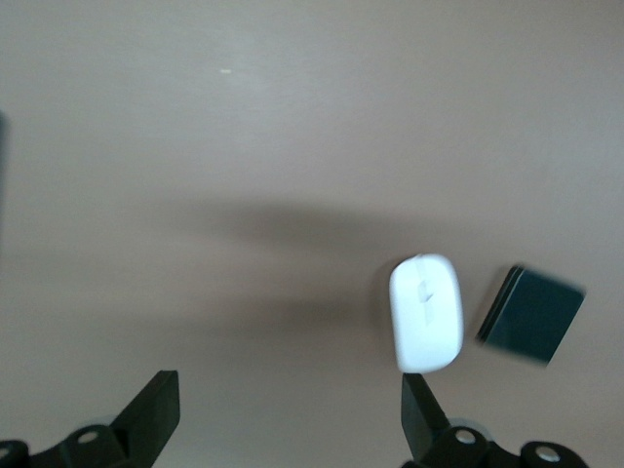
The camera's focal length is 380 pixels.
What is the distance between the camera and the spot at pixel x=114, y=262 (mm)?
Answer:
I'd estimate 319 mm.
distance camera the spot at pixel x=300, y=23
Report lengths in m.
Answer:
0.288 m, roughly.
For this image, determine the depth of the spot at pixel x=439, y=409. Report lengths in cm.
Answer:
That's 11.9 cm.
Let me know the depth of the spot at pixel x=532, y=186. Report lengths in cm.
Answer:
Its depth is about 33.3 cm.
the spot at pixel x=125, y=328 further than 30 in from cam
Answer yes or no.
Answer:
No.
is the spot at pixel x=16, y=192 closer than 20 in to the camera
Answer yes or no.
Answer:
Yes.
